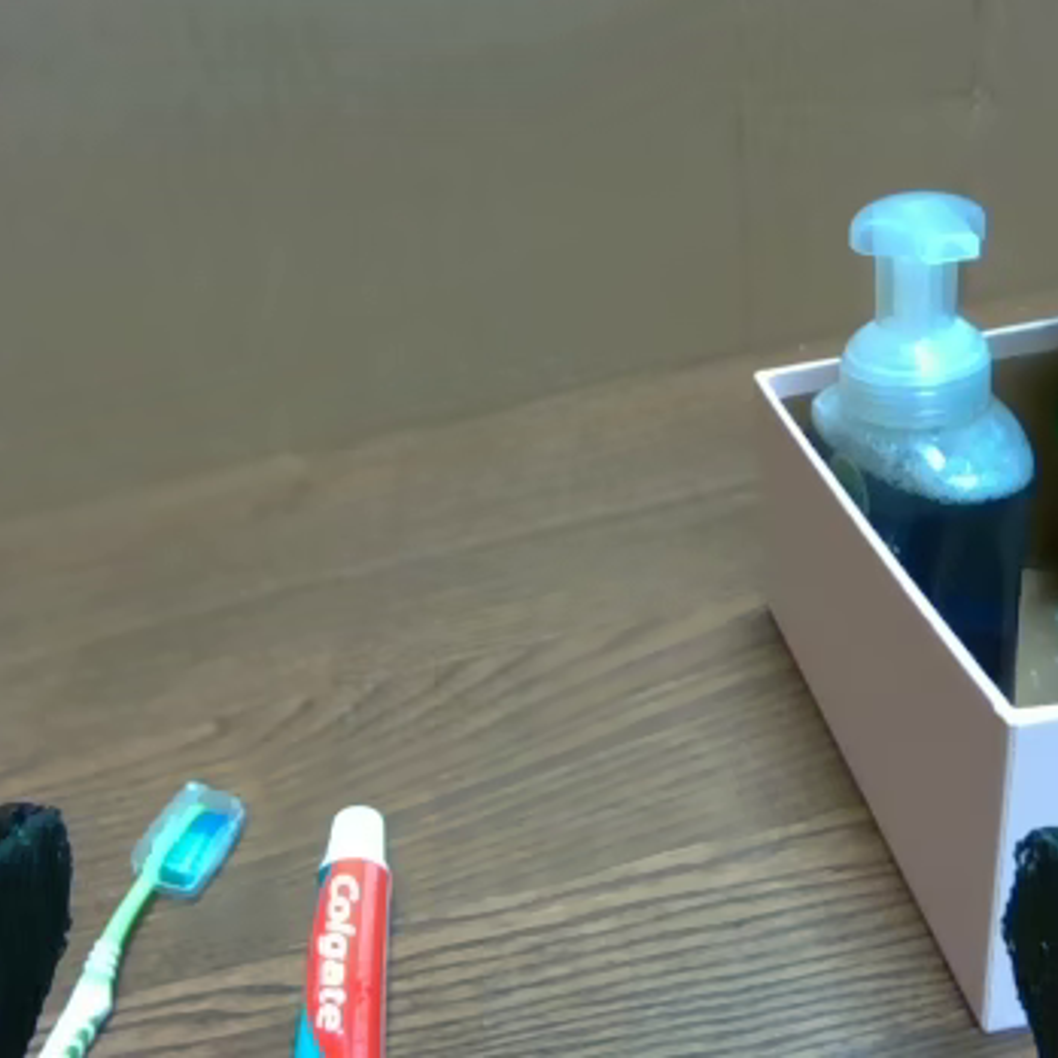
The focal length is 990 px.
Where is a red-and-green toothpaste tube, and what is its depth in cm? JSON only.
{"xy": [338, 983], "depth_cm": 26.1}
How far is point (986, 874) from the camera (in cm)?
21.4
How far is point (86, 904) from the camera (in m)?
0.323
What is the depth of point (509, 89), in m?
0.531
